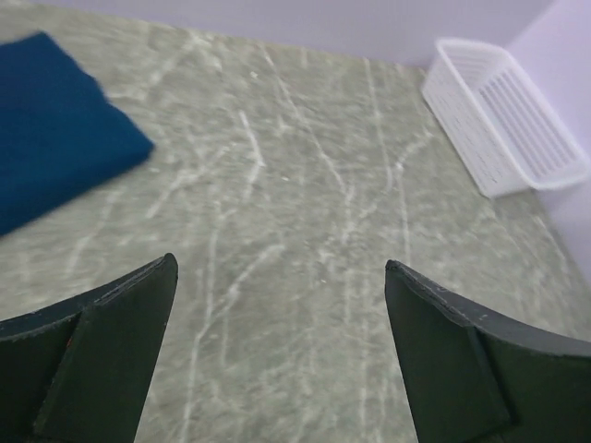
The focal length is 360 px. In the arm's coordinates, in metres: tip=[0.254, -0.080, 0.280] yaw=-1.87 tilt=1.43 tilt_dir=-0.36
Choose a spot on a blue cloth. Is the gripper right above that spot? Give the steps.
Blue cloth: at (66, 140)
Where the gripper would land: (186, 365)
Offset right in the picture: about -0.170 m
Offset up in the picture: about 0.220 m
Picture right, in the arm's axes = (cos(yaw), sin(yaw)) = (cos(-1.87), sin(-1.87)) = (-0.295, -0.956)
Picture up, in the arm's axes = (-sin(yaw), cos(yaw)) = (0.956, -0.295)
Move = offset right * picture right + offset up * picture up = -0.170 * (-0.295, -0.956) + 0.220 * (0.956, -0.295) = (0.260, 0.098) m
Target = tip + move = (0.254, -0.080) + (0.260, 0.098) = (0.514, 0.018) m
Length of the move = sqrt(0.260^2 + 0.098^2) = 0.278 m
Lined up (within 0.02 m)? 0.278 >= 0.02, so no
